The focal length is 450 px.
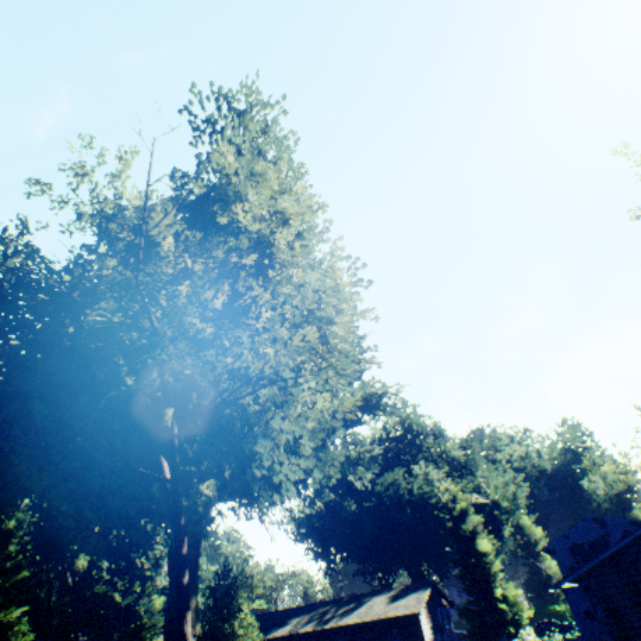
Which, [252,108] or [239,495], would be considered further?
[239,495]

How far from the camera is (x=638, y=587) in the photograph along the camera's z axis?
21359 millimetres

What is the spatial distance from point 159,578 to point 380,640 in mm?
37746

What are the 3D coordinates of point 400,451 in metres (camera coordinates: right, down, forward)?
(11.16, 18.86, 66.76)

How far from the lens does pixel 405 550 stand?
2088 inches

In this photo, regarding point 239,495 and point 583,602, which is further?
point 583,602

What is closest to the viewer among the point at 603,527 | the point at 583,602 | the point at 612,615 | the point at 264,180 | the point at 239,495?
the point at 264,180

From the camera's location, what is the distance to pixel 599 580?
867 inches

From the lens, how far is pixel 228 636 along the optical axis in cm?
2304

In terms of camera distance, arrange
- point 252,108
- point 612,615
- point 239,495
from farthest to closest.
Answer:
point 239,495, point 252,108, point 612,615

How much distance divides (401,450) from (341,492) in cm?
1106

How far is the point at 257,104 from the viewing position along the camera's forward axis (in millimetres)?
29424

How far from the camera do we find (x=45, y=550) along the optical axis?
103ft

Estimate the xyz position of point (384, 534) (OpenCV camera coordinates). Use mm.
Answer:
(7761, 26822, 58315)

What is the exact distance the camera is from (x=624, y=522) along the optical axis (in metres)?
49.5

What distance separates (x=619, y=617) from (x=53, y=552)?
34363 millimetres

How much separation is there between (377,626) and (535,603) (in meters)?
49.0

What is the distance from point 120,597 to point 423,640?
108 ft

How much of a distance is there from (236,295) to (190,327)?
968 cm

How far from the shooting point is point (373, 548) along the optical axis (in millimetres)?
52552

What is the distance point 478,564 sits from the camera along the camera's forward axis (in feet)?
152

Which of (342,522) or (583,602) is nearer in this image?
(583,602)

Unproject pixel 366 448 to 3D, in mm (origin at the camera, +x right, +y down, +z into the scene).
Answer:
(4178, 12227, 43937)
